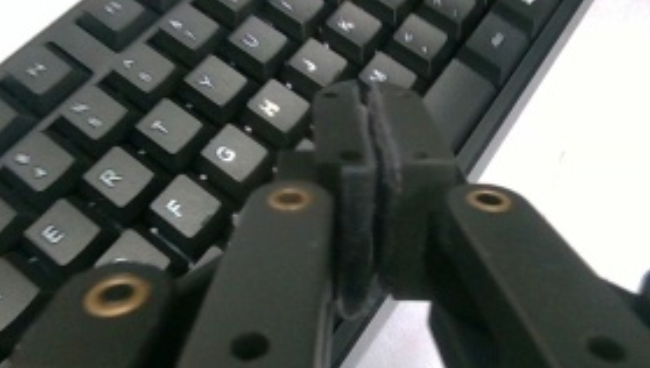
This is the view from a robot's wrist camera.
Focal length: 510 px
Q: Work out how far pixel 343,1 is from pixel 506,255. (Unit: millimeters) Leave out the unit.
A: 123
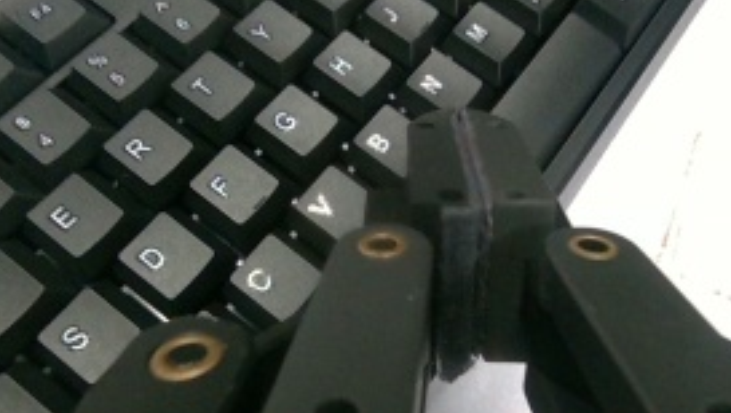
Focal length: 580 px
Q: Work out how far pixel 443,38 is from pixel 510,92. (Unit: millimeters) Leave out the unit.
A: 22
